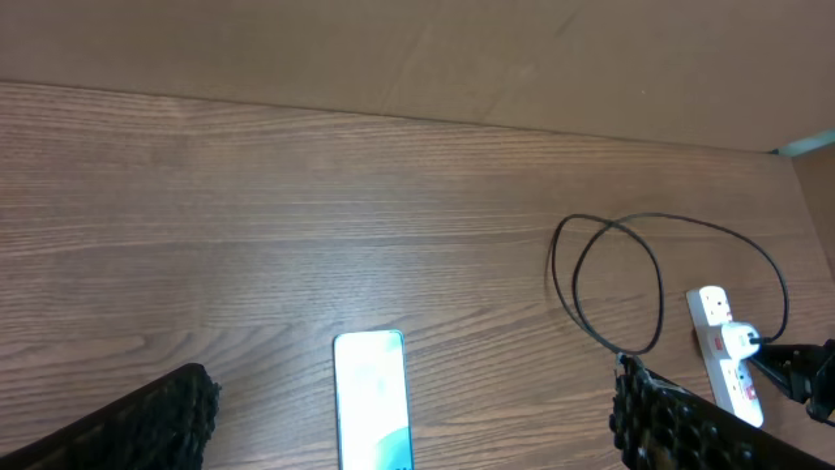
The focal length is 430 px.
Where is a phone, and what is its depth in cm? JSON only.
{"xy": [369, 351], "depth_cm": 45.7}
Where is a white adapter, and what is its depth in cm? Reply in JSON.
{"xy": [726, 334], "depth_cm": 59.8}
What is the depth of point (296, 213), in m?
0.479
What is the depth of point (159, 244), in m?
0.421
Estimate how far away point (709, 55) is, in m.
0.513
